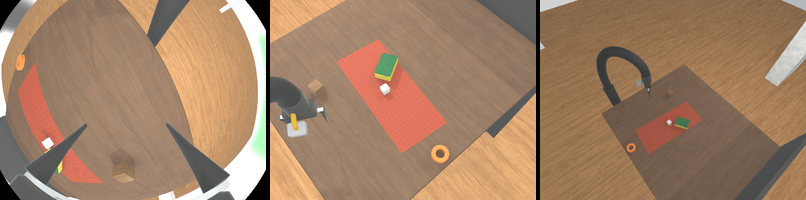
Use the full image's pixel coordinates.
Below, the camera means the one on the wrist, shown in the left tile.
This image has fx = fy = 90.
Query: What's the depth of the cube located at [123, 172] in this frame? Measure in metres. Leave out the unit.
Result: 0.169
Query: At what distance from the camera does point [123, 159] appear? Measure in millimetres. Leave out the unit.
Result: 209
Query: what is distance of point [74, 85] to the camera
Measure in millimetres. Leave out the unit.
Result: 171
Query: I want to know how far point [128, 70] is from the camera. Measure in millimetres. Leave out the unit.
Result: 167
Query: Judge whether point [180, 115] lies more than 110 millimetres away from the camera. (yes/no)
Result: yes
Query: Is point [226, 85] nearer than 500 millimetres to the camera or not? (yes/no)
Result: no
